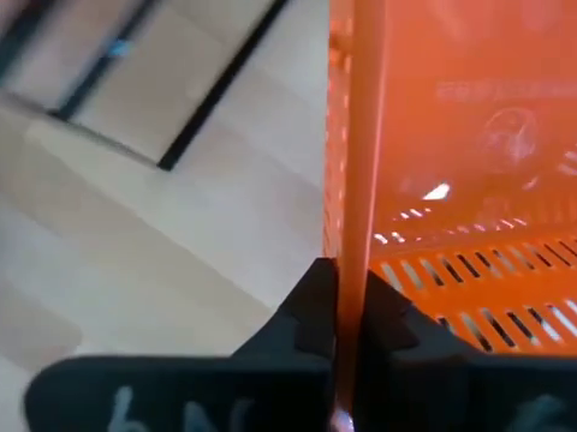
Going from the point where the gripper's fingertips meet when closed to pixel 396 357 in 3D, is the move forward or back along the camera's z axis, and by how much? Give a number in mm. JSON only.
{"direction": "back", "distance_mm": 52}

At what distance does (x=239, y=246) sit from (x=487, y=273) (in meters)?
0.172

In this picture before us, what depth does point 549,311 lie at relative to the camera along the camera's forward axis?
0.166 m

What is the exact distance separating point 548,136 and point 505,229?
0.166ft

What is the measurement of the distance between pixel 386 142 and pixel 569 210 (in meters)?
0.116

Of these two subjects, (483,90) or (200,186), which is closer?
(483,90)

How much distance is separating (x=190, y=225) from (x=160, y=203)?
0.091 feet

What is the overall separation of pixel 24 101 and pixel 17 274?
0.423 ft

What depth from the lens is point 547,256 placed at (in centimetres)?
19.4

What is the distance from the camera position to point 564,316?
6.44 inches

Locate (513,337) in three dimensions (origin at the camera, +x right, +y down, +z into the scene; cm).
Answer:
(9.1, 4.9, 15.5)

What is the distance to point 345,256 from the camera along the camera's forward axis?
0.248 ft

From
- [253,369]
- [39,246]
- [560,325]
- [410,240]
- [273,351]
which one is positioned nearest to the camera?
[253,369]

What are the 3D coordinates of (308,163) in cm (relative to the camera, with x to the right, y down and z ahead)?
(1.5, -4.0, 29.8)

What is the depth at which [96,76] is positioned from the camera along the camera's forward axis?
0.290 meters

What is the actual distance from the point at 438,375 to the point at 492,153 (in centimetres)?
17.0

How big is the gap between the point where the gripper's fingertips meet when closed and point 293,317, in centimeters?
4.1

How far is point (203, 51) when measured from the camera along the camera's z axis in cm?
29.4

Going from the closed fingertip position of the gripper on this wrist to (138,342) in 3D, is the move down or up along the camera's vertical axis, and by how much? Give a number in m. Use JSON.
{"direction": "down", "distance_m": 0.076}

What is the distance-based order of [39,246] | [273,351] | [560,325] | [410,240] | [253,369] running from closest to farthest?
[253,369] → [273,351] → [560,325] → [410,240] → [39,246]

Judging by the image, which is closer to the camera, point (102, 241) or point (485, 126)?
point (485, 126)

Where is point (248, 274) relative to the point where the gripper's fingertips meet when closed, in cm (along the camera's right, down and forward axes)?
(-4.2, 2.6, 18.4)

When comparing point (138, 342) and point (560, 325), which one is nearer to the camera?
point (560, 325)

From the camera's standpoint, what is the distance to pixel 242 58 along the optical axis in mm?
296

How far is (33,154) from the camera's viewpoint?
11.27 inches

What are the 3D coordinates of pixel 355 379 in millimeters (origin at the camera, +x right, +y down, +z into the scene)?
(13, 32, 76)

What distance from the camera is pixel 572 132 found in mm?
187
